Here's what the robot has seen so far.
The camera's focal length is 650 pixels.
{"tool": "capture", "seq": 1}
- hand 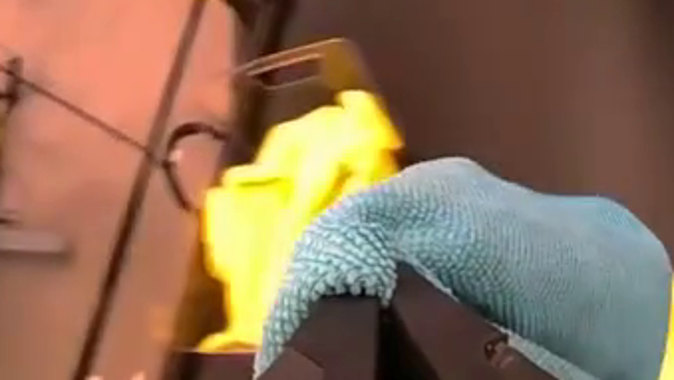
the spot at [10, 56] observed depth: 9.4 ft.
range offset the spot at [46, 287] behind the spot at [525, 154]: 5.0 ft.
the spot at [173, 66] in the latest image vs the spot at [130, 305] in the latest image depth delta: 1.3 ft.
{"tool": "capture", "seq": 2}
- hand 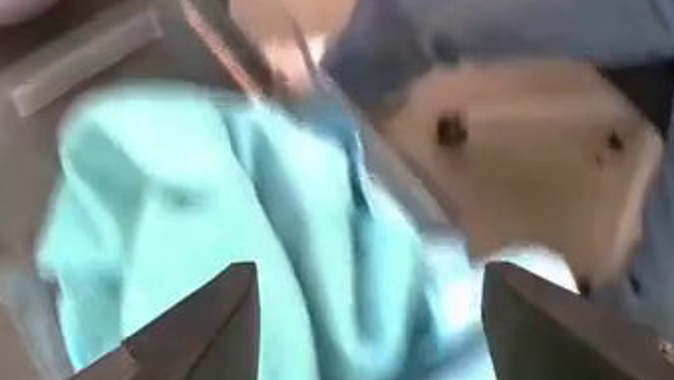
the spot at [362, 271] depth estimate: 0.8 ft.
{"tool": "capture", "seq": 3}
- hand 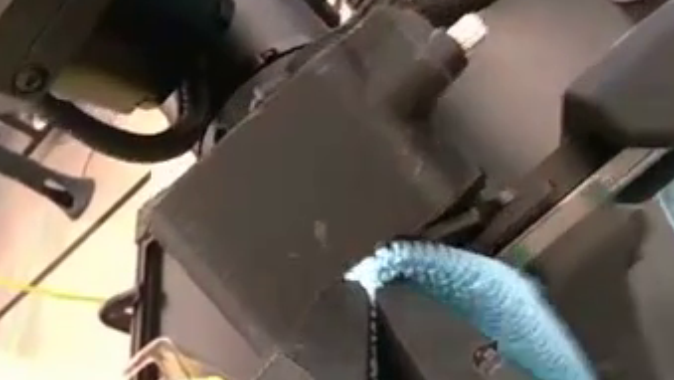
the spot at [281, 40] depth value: 0.6 ft.
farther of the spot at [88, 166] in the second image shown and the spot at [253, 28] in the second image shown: The spot at [253, 28] in the second image shown.
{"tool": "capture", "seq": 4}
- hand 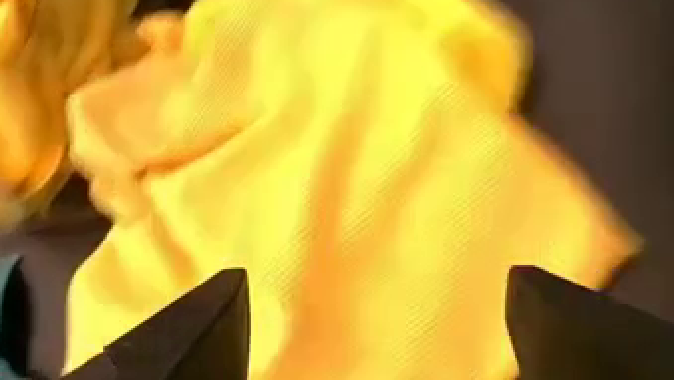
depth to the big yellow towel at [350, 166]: 0.8 ft.
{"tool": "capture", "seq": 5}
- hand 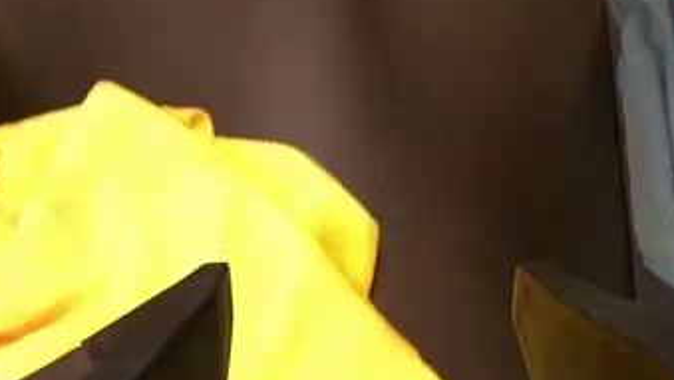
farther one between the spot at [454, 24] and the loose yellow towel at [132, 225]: The spot at [454, 24].
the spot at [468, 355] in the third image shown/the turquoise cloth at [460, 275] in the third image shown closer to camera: The spot at [468, 355] in the third image shown.
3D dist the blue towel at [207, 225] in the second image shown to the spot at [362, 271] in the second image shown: 0.2 ft.
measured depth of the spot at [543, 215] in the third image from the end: 0.5 ft.
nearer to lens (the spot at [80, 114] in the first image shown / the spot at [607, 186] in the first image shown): The spot at [607, 186] in the first image shown.
